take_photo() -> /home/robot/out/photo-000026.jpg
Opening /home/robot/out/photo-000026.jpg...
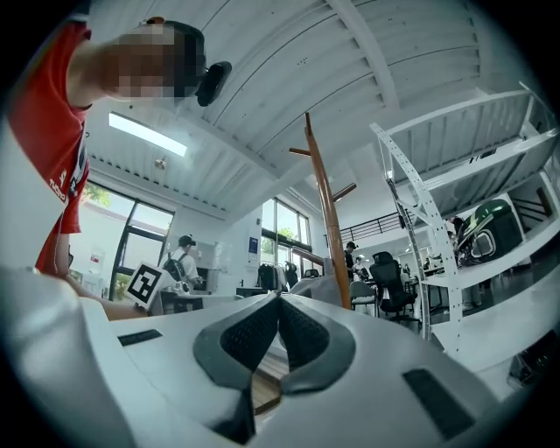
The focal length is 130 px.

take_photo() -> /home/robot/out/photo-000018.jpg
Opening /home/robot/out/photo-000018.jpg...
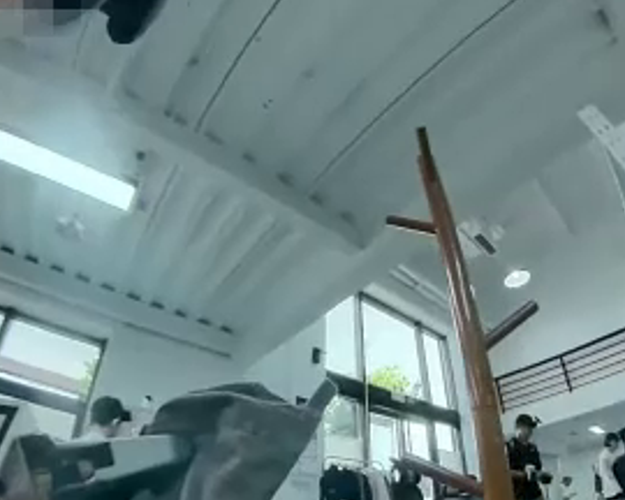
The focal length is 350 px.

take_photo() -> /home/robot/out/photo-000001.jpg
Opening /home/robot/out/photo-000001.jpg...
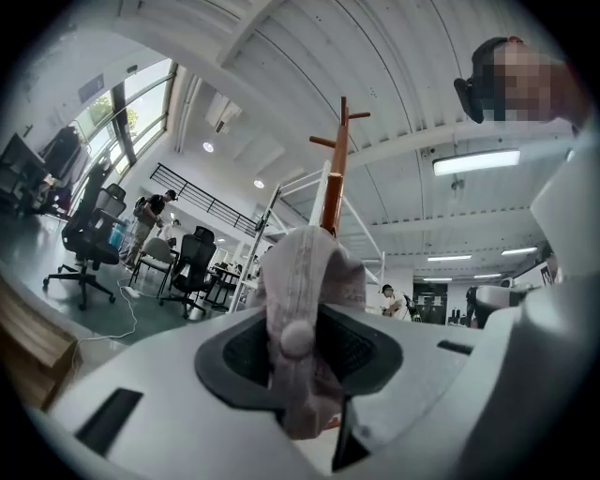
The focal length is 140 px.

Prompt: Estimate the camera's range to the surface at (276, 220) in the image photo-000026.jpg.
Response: 15.7 feet.

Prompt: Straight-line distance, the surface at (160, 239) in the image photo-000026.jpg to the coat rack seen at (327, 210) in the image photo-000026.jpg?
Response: 10.9 feet.

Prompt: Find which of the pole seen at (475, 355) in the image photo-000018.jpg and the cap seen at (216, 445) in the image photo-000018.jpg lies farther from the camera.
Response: The pole.

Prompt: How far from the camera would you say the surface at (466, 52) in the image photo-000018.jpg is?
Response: 4.8 feet.

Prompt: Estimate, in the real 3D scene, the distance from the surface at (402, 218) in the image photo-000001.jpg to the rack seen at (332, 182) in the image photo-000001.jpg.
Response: 10.4 feet.

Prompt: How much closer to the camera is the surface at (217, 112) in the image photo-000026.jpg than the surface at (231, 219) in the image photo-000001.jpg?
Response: 14.9 feet.

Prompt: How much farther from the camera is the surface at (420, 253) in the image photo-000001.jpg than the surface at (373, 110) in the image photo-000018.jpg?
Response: 6.6 feet.

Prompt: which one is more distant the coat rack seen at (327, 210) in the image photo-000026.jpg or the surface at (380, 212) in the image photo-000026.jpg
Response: The surface at (380, 212) in the image photo-000026.jpg.

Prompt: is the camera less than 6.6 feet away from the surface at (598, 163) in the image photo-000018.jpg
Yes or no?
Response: No.

